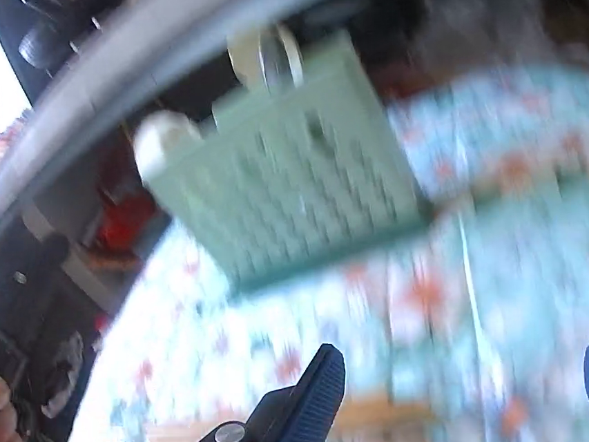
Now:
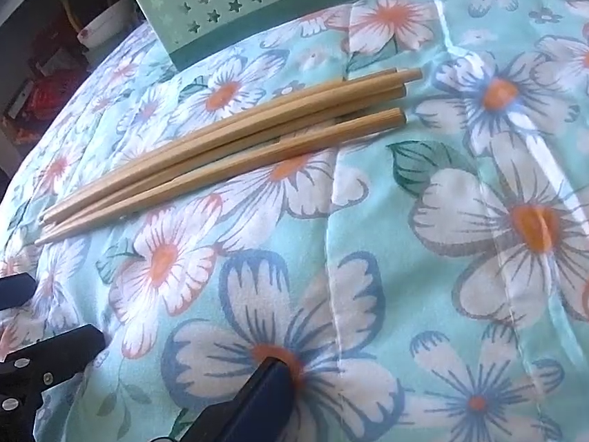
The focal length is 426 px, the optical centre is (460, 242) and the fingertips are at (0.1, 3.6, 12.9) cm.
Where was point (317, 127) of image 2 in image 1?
[371, 441]
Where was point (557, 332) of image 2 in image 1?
out of view
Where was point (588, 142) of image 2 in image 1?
out of view
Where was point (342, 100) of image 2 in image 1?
[388, 422]
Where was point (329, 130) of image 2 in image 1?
out of view
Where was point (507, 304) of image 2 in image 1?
out of view
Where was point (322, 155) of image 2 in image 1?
out of view
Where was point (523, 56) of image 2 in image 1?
[540, 359]
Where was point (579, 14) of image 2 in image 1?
out of view
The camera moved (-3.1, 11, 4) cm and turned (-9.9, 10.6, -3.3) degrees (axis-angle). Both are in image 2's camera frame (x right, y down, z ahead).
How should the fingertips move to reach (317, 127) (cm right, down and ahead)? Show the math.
Match in image 1: (371, 441)
Lens distortion: too large to triangulate
Depth ≈ 16.5 cm
Right of the camera ≈ -6.0 cm
Down from the camera ≈ -4.8 cm
From the fingertips = (right, down, depth) - fingertips = (-6.0, -4.8, 16.5) - (0.1, 3.6, 12.9) = (-6.1, -8.4, 3.6) cm
Between the fingers? no
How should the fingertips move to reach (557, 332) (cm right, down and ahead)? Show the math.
Match in image 1: out of view, so can't triangulate
Depth ≈ 11.0 cm
Right of the camera = (x - centre x) * depth / focal length = (557 - 460) * 11.0 / 426 = 2.5 cm
Down from the camera = (y - centre y) * depth / focal length = (332 - 242) * 11.0 / 426 = 2.3 cm
From the fingertips = (right, down, depth) - fingertips = (2.5, 2.3, 11.0) - (0.1, 3.6, 12.9) = (2.4, -1.3, -1.9) cm
Between the fingers? maybe
